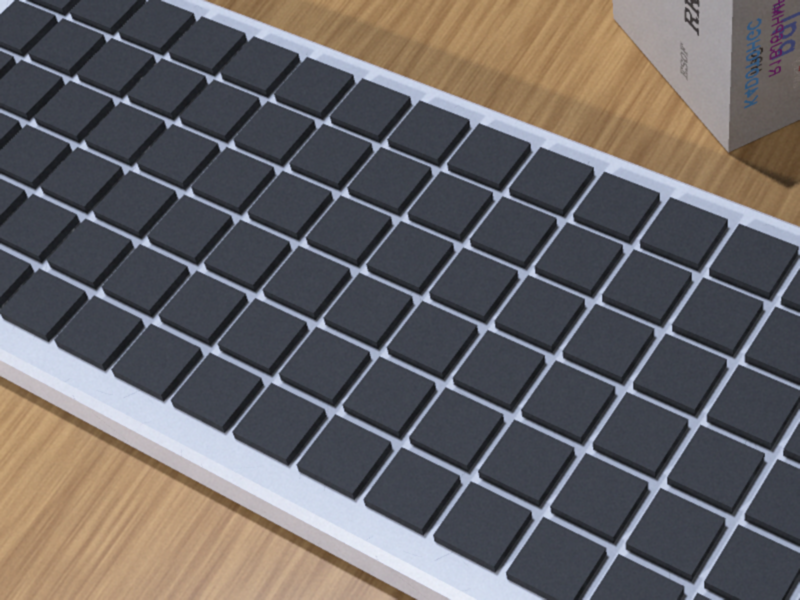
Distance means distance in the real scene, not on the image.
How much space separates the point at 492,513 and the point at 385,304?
66 mm

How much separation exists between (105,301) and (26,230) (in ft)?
0.117

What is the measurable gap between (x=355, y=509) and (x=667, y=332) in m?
0.086

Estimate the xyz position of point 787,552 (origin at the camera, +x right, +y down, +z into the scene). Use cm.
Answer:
(8.3, 5.4, 36.3)

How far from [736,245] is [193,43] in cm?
16.9

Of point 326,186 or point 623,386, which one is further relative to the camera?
point 326,186

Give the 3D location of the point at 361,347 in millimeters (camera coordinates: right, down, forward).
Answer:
(-9, 12, 415)

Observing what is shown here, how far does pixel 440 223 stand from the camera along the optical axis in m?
0.432

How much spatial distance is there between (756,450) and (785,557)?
2.7 cm

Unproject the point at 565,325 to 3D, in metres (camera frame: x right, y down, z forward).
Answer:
(0.040, 0.006, 0.407)

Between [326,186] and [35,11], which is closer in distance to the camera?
[326,186]

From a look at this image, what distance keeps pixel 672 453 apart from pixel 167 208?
0.152m

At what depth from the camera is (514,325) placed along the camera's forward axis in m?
0.409

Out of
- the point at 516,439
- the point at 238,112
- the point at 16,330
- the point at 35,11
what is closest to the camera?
the point at 516,439

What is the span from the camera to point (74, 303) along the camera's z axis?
432 mm

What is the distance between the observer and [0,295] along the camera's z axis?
43.7 cm

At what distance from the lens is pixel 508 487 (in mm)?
383

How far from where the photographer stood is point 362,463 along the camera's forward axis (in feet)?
1.284

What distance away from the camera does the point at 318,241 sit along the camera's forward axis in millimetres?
434

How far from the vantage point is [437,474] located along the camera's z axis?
1.269 feet

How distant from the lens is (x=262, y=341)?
0.417 metres

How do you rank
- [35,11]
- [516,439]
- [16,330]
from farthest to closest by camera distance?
[35,11] > [16,330] > [516,439]

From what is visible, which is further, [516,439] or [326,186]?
[326,186]
